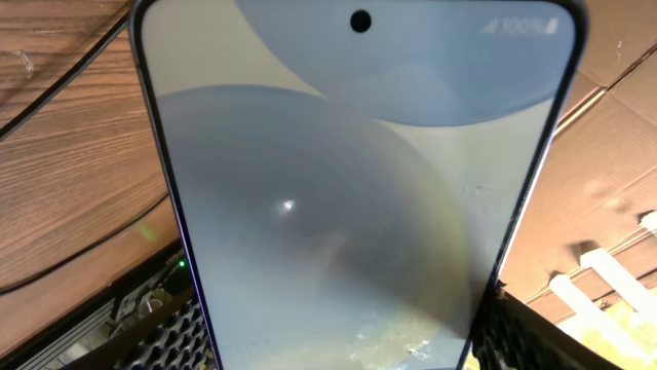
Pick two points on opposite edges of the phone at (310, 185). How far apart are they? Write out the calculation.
Actual size ≈ 7.3 cm
Edges: (169, 185), (531, 185)
Size in pixels = 531 − 169 = 362 px
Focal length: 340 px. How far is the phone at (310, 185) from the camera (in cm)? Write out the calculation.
Distance from the camera = focal length × actual size / size in pixels = 340 × 7.3 / 362 = 6.9 cm
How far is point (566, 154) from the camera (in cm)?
75.4
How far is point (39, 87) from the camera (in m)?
0.188
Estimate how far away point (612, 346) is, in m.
0.893
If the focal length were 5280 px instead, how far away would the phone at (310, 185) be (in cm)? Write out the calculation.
Distance from the camera = focal length × actual size / size in pixels = 5280 × 7.3 / 362 = 106.5 cm
